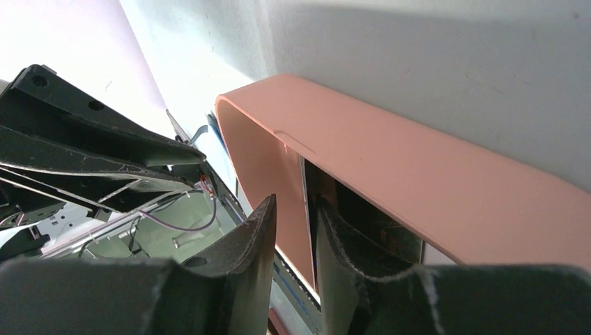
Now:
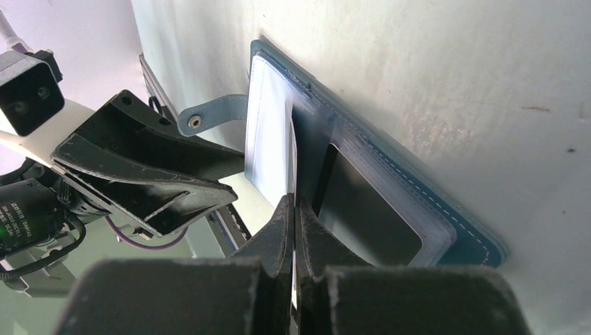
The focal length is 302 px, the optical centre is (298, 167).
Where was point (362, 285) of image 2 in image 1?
on the gripper
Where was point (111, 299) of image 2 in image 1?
on the gripper
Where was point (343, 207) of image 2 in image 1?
moved
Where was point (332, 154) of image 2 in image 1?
moved
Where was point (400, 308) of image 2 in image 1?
on the gripper
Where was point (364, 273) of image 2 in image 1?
on the gripper
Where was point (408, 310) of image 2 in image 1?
on the gripper
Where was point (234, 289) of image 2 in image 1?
on the gripper
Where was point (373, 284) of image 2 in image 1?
on the gripper
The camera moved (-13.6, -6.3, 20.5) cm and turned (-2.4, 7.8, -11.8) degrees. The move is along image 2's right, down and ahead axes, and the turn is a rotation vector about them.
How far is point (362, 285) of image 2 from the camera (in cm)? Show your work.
Same point in image 1: it moves with the camera, so can't triangulate
Depth ≈ 3.2 cm
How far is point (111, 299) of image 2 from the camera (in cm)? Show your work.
Same point in image 1: it moves with the camera, so can't triangulate
Depth ≈ 3.1 cm
